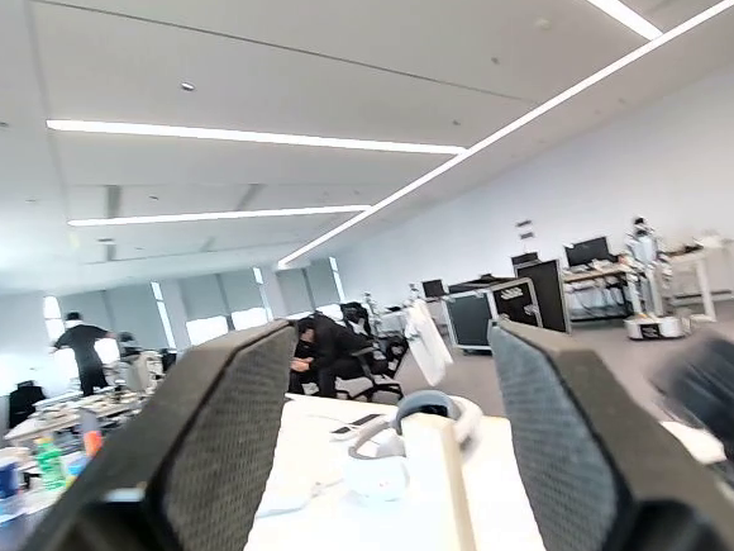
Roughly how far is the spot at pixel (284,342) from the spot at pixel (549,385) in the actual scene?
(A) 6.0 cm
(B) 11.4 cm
A
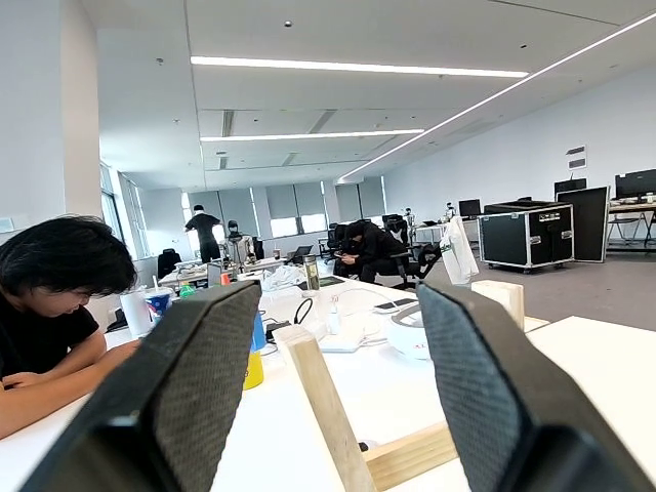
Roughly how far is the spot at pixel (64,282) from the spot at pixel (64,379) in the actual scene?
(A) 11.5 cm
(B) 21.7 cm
B
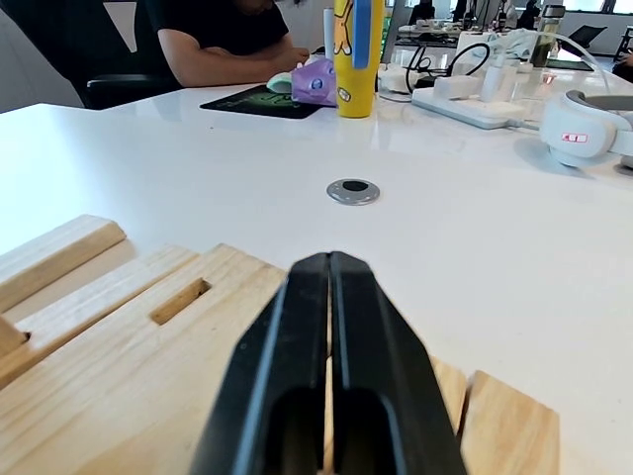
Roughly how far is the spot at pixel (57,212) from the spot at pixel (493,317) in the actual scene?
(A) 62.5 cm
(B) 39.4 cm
B
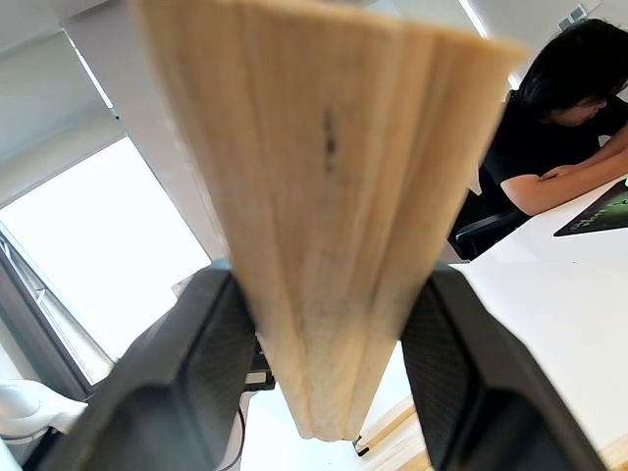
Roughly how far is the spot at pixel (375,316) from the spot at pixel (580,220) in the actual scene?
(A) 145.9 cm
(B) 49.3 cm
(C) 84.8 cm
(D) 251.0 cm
C
